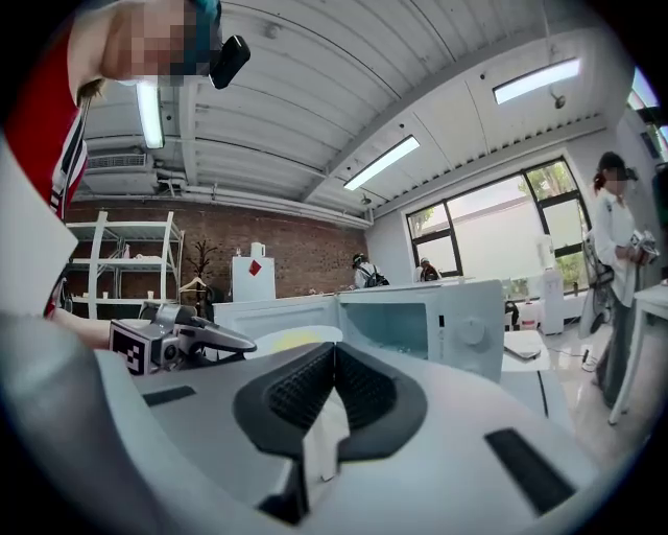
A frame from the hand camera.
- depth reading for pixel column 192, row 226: 1.82 metres
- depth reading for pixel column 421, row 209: 2.96 metres
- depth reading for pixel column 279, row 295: 2.44 metres
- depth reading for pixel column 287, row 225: 2.74 metres
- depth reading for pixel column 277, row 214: 2.65 metres
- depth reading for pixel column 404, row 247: 3.08 metres
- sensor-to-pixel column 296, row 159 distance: 1.90 metres
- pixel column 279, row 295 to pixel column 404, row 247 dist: 2.56 metres
